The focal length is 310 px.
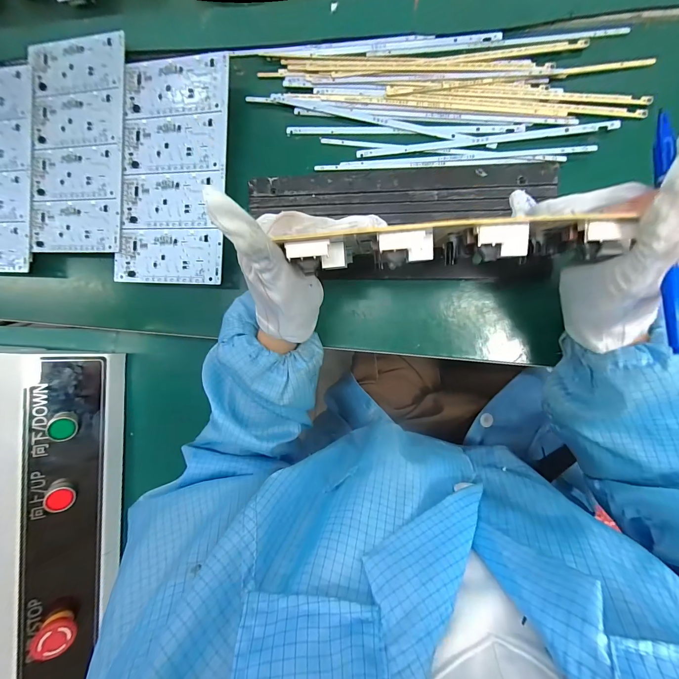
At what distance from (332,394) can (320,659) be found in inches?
15.32

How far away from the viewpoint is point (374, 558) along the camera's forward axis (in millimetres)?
181

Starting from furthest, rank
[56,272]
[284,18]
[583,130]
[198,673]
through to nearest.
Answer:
[56,272] → [284,18] → [583,130] → [198,673]

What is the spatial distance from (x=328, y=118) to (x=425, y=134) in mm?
96

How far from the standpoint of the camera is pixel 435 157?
0.29 m

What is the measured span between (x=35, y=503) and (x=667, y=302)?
0.59 meters

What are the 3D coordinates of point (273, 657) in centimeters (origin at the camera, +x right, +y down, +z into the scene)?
(-3.0, 14.4, 14.1)

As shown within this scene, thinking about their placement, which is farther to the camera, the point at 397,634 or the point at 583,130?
the point at 583,130

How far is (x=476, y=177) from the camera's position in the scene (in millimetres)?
277

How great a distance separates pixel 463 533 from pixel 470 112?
1.113ft

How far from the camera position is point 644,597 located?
0.16 m

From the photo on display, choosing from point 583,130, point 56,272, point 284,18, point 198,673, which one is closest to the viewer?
point 198,673

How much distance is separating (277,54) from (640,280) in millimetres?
367

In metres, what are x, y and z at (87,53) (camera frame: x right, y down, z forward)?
(-0.263, -0.298, 0.326)

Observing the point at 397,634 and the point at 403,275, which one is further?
the point at 403,275

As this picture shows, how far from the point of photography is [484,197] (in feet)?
0.91

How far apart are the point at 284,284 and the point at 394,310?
0.465 feet

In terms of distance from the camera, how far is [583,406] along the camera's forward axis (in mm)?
248

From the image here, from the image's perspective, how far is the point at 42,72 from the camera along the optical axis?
34.0 centimetres

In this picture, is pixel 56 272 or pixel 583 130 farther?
pixel 56 272

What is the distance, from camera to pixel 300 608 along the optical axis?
0.16 meters

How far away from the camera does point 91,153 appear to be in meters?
0.33

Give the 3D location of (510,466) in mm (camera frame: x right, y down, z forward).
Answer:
(161, 119, 295)
